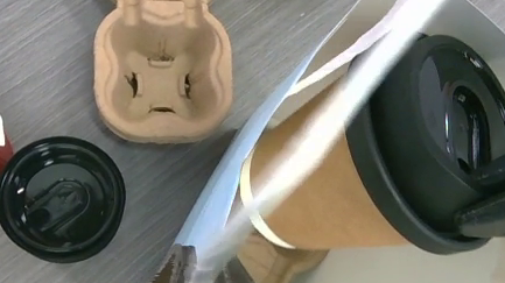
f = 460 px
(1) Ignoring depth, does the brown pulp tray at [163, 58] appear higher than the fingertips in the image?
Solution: yes
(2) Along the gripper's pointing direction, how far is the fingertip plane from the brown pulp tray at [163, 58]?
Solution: around 10.2in
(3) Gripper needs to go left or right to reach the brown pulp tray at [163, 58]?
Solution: left
